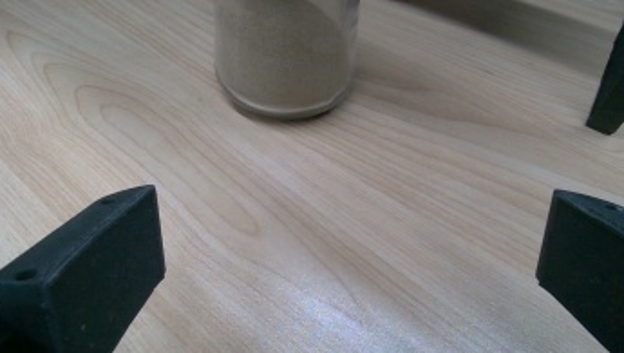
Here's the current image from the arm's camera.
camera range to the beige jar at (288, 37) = 6.1 inches
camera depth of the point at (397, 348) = 4.5 inches
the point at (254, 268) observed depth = 5.1 inches
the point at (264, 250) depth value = 5.3 inches
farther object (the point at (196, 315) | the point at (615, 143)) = the point at (615, 143)
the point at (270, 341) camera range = 4.5 inches
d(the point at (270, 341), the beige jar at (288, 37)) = 4.4 inches
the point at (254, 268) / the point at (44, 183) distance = 3.4 inches
